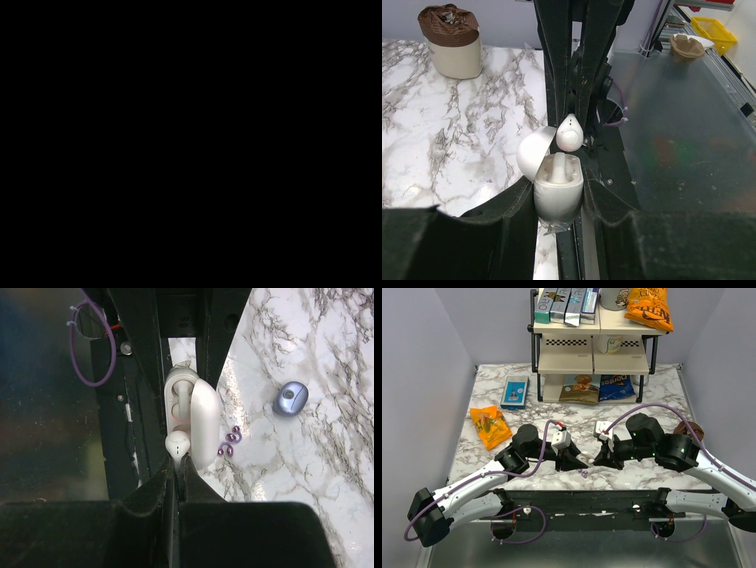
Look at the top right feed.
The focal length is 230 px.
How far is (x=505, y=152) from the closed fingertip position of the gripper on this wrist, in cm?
31.0

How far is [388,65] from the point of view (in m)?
0.526

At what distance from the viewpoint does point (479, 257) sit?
0.051 metres

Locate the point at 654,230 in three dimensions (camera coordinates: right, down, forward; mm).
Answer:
(12, 12, 32)

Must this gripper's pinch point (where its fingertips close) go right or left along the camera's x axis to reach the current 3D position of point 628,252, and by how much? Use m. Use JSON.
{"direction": "right", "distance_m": 0.016}

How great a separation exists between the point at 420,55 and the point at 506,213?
0.651 meters

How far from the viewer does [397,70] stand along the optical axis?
52.1cm

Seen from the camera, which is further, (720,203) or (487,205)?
(720,203)

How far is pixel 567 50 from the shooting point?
0.115 meters

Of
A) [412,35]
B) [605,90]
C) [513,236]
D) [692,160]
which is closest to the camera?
[513,236]

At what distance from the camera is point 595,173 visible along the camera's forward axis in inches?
17.27

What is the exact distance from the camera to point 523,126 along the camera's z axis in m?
0.482

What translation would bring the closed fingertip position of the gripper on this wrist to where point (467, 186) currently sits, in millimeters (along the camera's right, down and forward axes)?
(-168, 55, 235)

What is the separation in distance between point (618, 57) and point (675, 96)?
20.8 centimetres

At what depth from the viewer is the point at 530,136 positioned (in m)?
0.111

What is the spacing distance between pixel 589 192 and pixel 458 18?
52.7 centimetres

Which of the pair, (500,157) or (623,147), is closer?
(500,157)

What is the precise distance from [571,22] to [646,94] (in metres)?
0.543

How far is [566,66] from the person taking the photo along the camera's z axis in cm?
12.0

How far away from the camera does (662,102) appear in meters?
0.599

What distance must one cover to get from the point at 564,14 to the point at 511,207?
0.088 meters

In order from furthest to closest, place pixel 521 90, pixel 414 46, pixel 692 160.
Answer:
pixel 414 46
pixel 521 90
pixel 692 160

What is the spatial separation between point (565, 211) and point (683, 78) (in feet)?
2.346

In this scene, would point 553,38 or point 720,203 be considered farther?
point 720,203

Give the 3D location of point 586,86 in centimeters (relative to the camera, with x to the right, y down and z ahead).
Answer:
(0.9, -3.1, 12.5)

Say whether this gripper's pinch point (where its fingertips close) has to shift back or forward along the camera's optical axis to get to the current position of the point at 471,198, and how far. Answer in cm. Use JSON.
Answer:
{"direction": "forward", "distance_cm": 22.4}

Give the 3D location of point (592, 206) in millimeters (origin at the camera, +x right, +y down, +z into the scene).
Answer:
(8, 23, 83)
